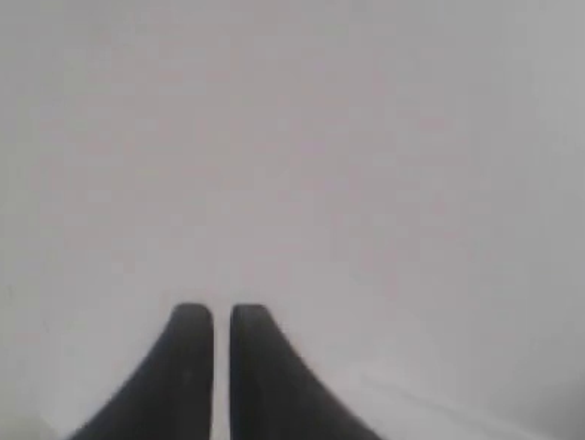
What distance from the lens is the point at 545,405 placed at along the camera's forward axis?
0.807 metres

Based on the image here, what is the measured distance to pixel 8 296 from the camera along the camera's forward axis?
537 mm

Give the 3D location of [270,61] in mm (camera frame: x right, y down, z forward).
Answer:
(-17, -128, 586)

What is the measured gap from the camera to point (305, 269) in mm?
641

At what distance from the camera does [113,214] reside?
557 millimetres

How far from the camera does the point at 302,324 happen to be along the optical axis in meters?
0.650

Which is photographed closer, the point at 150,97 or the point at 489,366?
the point at 150,97

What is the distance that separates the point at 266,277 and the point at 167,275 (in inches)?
3.47

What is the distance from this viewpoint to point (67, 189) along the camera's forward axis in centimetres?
53.7

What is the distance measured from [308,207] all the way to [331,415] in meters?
0.547

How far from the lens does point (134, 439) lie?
0.073 meters

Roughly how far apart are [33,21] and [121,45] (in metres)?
0.064

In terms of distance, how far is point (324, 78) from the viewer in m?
0.611

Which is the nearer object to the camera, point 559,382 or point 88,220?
point 88,220

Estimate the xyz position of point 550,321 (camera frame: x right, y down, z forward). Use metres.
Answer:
(0.260, 0.102, 0.784)

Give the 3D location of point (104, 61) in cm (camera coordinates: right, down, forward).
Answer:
(-13.8, -11.7, 52.5)

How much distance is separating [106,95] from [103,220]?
9.6cm

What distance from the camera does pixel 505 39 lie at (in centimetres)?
69.0

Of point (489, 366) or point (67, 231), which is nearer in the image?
point (67, 231)

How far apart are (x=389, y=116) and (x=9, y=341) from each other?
0.366m

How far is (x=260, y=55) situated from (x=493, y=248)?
309 millimetres
